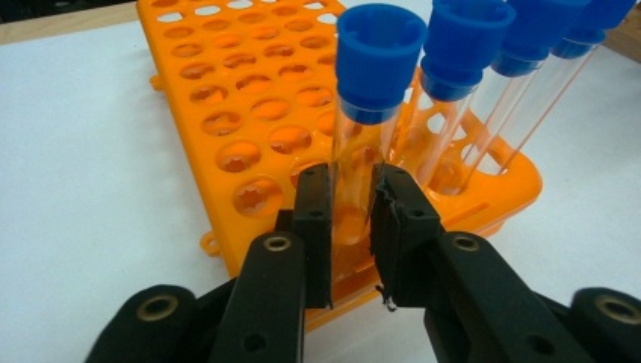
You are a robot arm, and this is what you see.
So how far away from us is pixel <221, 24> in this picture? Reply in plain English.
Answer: It's roughly 20.4 centimeters from the lens.
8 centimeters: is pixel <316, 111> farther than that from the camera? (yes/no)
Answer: yes
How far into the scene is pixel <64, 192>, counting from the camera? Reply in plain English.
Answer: Looks like 17.9 centimeters.
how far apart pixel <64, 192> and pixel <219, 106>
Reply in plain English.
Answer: Close to 10.7 centimeters.
